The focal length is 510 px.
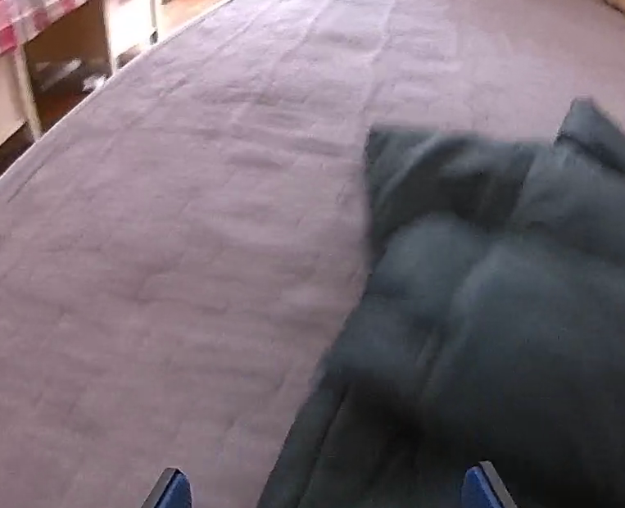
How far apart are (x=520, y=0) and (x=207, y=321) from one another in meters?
1.13

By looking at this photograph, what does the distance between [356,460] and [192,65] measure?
0.46 m

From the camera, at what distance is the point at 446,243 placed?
21.8 cm

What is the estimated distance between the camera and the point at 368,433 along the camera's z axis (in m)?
0.16

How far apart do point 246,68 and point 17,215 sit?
0.28 m

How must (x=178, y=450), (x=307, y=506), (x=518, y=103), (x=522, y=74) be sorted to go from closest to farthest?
1. (x=307, y=506)
2. (x=178, y=450)
3. (x=518, y=103)
4. (x=522, y=74)

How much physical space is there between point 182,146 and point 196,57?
21.5 cm

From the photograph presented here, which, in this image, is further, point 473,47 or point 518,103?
point 473,47

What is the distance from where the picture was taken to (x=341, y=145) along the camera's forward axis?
35.7 cm

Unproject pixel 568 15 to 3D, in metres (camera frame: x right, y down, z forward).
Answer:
(0.583, -0.598, 0.976)

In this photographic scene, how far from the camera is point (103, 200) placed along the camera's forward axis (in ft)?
1.00

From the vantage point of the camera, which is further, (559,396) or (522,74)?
(522,74)

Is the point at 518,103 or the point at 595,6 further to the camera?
the point at 595,6

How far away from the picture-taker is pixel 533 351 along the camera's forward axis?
0.540 feet

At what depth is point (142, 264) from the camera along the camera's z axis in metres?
0.26

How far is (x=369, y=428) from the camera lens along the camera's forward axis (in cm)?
16.1

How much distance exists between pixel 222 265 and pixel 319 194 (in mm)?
83

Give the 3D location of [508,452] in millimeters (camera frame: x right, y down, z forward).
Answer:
(67, 65, 150)

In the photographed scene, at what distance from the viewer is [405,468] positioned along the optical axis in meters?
0.15

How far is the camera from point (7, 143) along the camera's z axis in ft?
4.53

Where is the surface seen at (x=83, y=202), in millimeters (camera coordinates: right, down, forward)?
(-149, -39, 304)

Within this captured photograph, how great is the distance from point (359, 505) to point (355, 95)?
36.6cm

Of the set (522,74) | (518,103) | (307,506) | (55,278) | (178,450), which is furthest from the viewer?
(522,74)
